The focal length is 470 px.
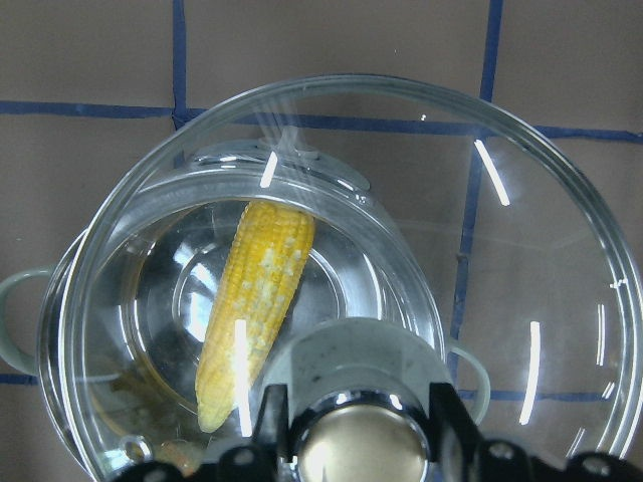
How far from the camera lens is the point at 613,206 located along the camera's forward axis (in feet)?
1.281

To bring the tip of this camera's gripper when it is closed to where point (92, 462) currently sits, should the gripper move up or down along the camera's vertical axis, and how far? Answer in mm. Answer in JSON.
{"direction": "down", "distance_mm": 38}

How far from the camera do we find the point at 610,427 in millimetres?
205

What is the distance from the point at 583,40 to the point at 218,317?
34.5 centimetres

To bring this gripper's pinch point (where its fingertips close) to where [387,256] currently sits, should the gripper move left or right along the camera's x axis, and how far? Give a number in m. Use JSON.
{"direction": "right", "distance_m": 0.024}

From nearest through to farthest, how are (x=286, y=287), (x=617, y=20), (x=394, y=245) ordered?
(x=394, y=245), (x=286, y=287), (x=617, y=20)

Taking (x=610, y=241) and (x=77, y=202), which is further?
(x=77, y=202)

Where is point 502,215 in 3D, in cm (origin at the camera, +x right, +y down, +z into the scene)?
(15.0, -2.1, 39.0)

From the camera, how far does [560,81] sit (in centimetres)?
36.7

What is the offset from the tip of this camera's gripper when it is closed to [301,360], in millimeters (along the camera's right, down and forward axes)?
(-19, -16, 2)

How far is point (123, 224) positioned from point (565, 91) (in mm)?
339

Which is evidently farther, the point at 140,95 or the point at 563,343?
the point at 563,343

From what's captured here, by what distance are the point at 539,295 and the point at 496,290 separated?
3.8 centimetres

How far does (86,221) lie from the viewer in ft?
1.267

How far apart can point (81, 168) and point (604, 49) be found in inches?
16.67

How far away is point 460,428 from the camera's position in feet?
0.406

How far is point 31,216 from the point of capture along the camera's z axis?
38.5 cm

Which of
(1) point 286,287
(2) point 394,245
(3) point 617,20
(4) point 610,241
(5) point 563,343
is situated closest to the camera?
(4) point 610,241

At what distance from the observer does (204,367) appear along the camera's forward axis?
0.330 m

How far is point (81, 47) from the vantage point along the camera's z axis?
0.356m

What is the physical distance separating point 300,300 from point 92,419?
184 millimetres

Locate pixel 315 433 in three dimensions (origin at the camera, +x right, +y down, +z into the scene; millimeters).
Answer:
(-2, 57, 139)

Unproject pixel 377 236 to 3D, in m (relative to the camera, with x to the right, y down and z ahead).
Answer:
(0.030, -0.003, 0.259)

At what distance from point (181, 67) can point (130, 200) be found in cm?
20.4

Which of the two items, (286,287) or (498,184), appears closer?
(286,287)

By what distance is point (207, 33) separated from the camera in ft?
1.165

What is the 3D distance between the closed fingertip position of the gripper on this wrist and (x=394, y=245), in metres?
0.116
